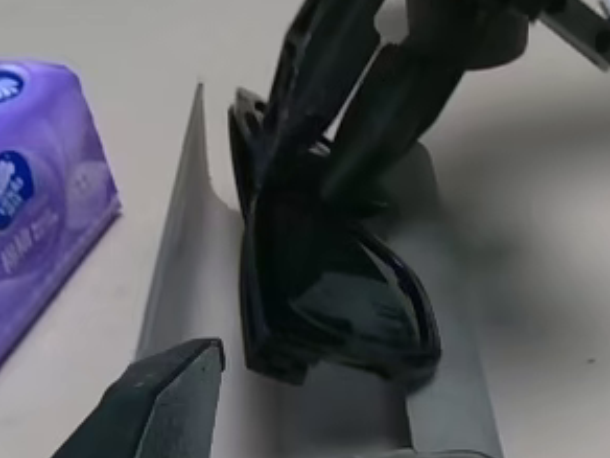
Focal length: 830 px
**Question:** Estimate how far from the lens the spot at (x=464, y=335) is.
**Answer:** About 0.216 metres

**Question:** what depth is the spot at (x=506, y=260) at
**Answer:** About 0.280 metres

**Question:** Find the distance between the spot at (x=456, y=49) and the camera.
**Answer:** About 0.216 metres

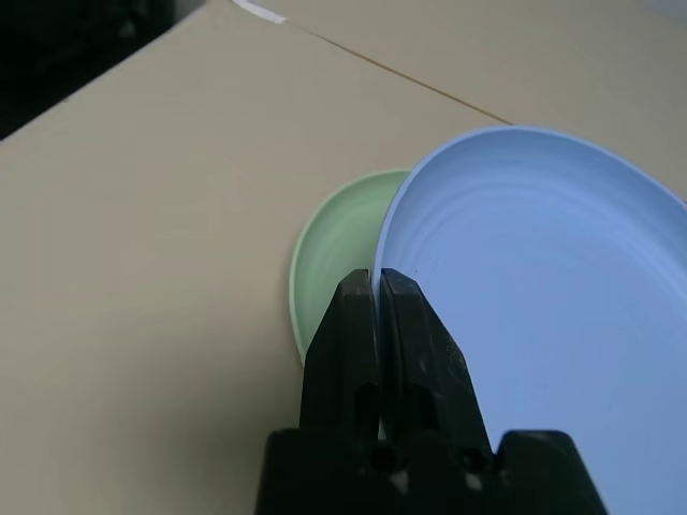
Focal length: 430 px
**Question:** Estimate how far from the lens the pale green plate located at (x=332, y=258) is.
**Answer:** About 0.233 metres

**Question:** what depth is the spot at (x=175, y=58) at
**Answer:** About 0.317 metres

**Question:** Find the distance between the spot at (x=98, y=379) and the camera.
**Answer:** About 0.173 metres

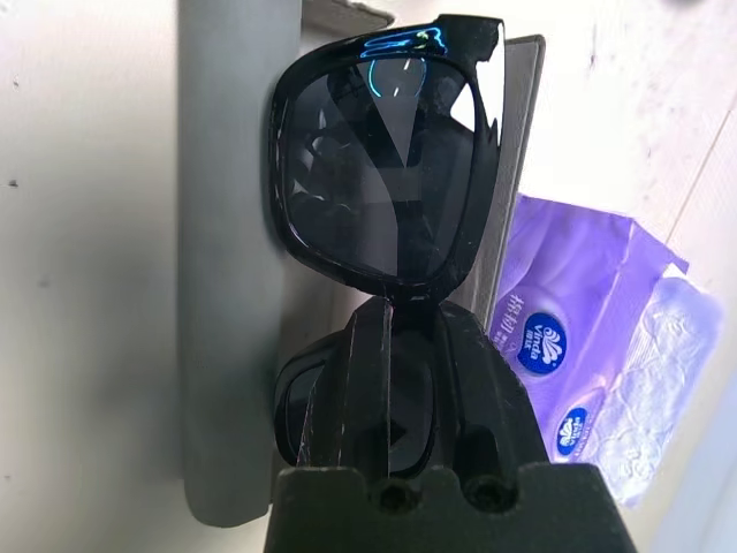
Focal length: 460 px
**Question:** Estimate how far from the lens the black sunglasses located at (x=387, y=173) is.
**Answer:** About 0.109 metres

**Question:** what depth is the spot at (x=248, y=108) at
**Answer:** About 0.106 metres

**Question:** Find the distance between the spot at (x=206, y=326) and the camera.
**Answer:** About 0.124 metres

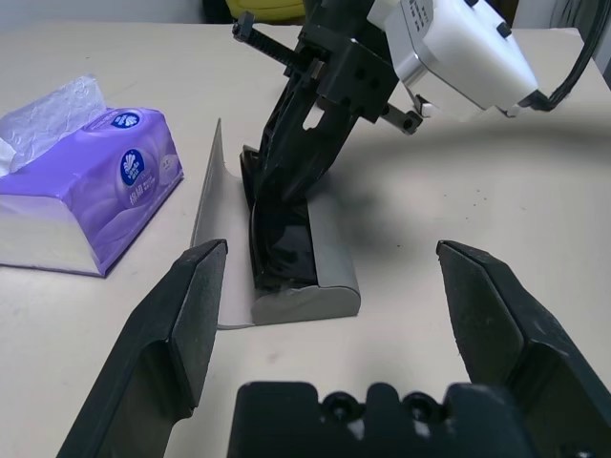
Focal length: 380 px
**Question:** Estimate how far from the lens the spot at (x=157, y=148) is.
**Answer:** About 0.280 metres

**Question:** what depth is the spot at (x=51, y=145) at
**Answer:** About 0.244 metres

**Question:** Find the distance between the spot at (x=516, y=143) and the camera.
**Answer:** About 0.331 metres

